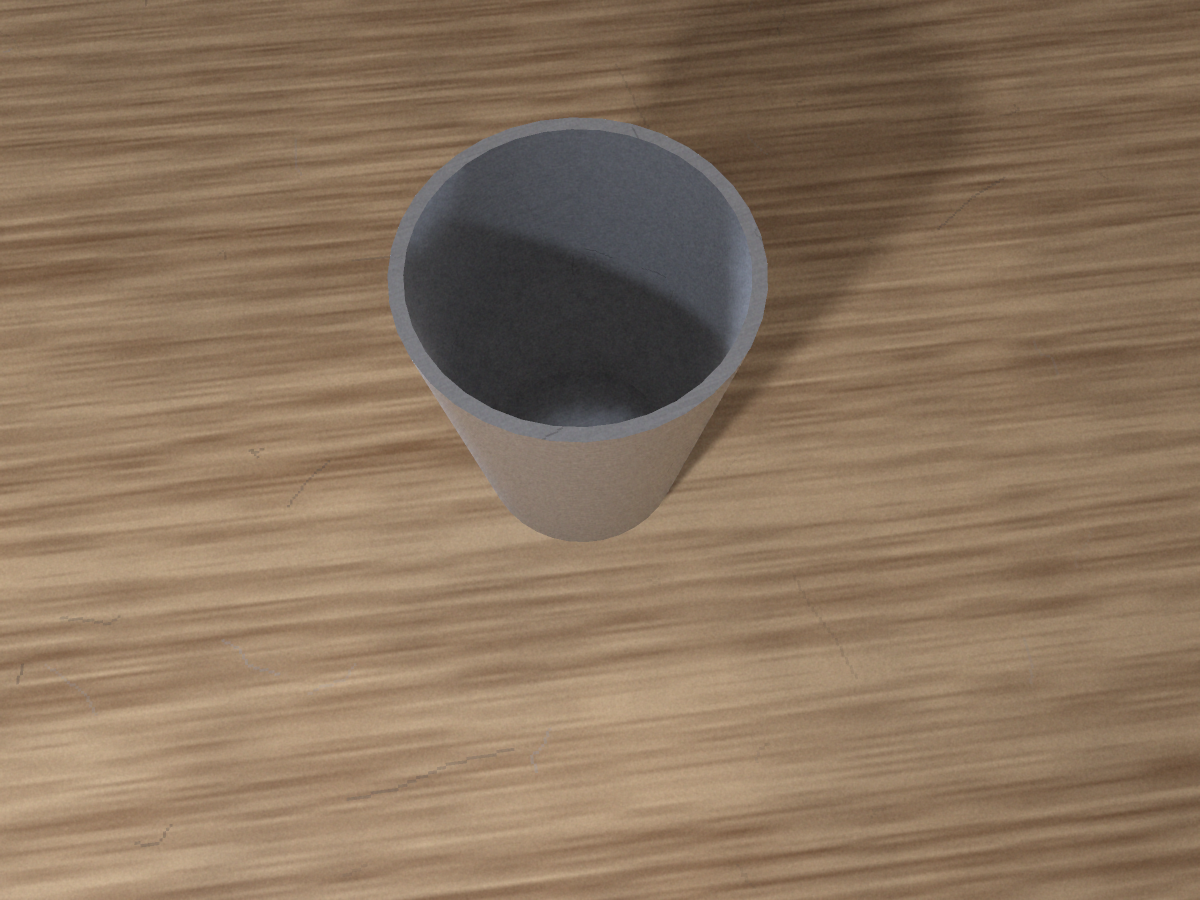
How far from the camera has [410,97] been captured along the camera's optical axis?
334mm

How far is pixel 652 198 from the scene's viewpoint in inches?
9.04

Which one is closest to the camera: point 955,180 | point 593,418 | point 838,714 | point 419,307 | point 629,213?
point 419,307

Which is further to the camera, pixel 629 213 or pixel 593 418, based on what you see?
pixel 593 418

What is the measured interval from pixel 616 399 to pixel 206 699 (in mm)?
128

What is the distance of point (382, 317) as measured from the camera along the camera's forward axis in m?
0.303

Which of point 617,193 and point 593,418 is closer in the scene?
point 617,193

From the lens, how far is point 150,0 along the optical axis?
34.9 cm

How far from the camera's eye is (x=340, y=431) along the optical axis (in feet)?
0.948

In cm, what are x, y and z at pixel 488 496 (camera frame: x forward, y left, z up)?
(28.2, 2.9, -1.2)

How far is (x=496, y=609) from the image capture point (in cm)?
27.0

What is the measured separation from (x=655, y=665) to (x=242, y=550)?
11.0 cm

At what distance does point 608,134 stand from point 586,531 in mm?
96

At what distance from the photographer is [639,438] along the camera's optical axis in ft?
0.640

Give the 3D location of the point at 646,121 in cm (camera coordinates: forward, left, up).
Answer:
(33.1, -1.4, 10.2)

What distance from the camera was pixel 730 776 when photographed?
0.254m

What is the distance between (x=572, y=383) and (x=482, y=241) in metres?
0.065

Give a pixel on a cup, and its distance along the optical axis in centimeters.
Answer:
(578, 313), 27.1 centimeters
